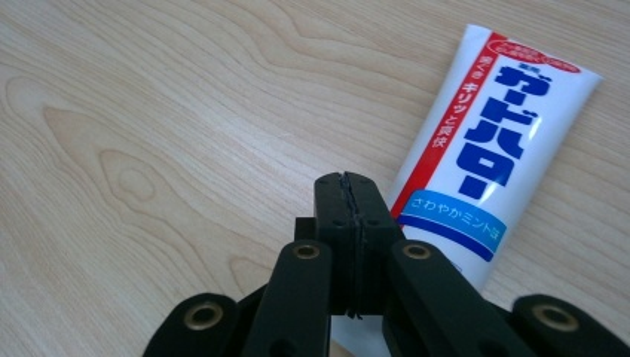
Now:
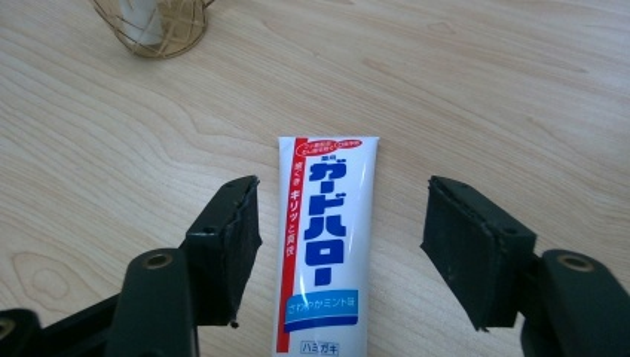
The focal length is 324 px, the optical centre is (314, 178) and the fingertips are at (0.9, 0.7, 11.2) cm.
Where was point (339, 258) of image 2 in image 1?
[502, 178]
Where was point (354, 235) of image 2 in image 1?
[529, 165]
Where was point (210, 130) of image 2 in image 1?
[314, 33]
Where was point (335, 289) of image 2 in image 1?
[483, 209]
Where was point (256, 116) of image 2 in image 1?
[371, 20]
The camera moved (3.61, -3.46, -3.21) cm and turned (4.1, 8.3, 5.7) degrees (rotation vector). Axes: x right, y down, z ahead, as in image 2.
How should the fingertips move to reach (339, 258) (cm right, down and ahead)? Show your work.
Same point in image 1: (502, 178)
Lens distortion: small
With the camera's turn undone = (502, 178) rotated by (-4.1, -8.3, -5.7) degrees = (444, 185)
Shift in x = 444 - 339 = 105 px
Pixels from centre = 444 - 314 = 130 px
Depth = (focal length · move right - pixels from centre · move ahead) / shift = (324 · 3.61 - 130 · (-3.21)) / 105 = (1169.64 - (-417.3)) / 105 = 1586.94 / 105 = 15.1 cm
Right of the camera = (x - centre x) · depth / focal length = (339 - 314) · 15.1 / 324 = 1.2 cm
Down from the camera = (y - centre y) · depth / focal length = (258 - 178) · 15.1 / 324 = 3.7 cm
Offset = (right, down, depth) - fingertips = (1.2, 3.7, 15.1) - (0.9, 0.7, 11.2) = (0.3, 3.0, 3.9) cm
Would the fingertips close on that exact spot? no
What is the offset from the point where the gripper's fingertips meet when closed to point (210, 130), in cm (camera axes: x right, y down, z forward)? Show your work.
Same point in image 1: (314, 33)
Lens distortion: small
With the camera's turn undone = (314, 33) rotated by (-4.1, -8.3, -5.7) degrees = (254, 61)
Shift in y = 61 - 130 = -69 px
Pixels from centre = 61 - 178 = -117 px
Depth = (focal length · move down - pixels from centre · move ahead) / shift = (324 · (-3.46) - (-117) · (-3.21)) / (-69) = (-1121.04 - 375.57) / (-69) = -1496.61 / (-69) = 21.7 cm
Right of the camera = (x - centre x) · depth / focal length = (210 - 314) · 21.7 / 324 = -7.0 cm
Down from the camera = (y - centre y) · depth / focal length = (130 - 178) · 21.7 / 324 = -3.2 cm
Offset = (right, down, depth) - fingertips = (-7.0, -3.2, 21.7) - (0.9, 0.7, 11.2) = (-7.9, -3.9, 10.5) cm
Would the fingertips close on that exact spot? no
